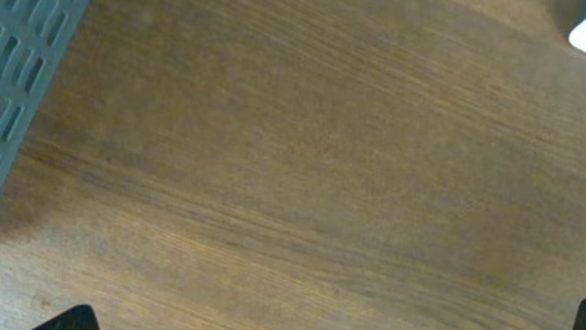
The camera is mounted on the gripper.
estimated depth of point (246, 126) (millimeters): 408
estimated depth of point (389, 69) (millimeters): 420
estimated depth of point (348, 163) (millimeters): 409
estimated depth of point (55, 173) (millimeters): 397
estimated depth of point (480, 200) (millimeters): 411
